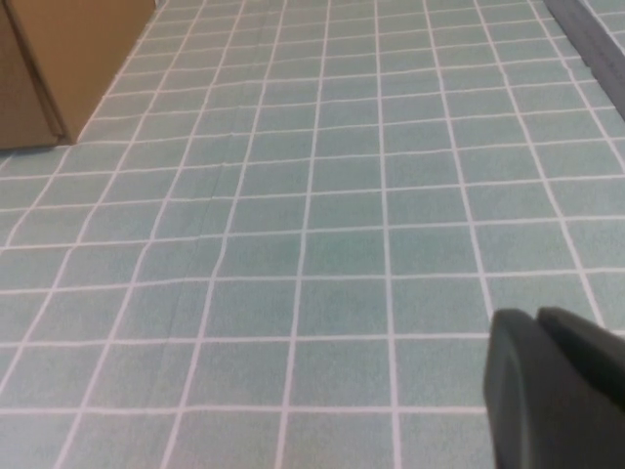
distance from the point at x=331, y=61 to the point at x=108, y=105 in centimeters?
19.9 cm
Point to a dark strip, then give the depth in centimeters. Write "N/A" for anything that's not in the picture.
x=596, y=40, 49.3 cm
